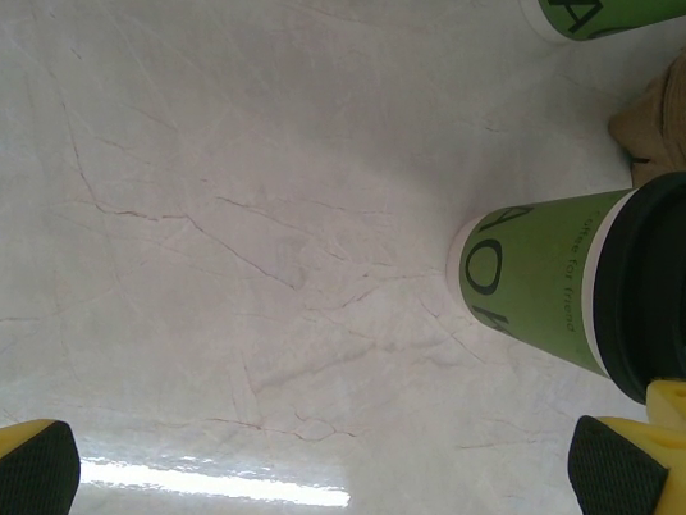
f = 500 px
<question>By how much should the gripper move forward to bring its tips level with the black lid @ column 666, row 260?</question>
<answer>~0.076 m.</answer>
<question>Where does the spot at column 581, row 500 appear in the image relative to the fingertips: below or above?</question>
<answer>Below.</answer>
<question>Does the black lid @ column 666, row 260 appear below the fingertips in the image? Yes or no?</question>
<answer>No.</answer>
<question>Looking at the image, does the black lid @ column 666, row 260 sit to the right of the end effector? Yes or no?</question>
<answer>Yes.</answer>
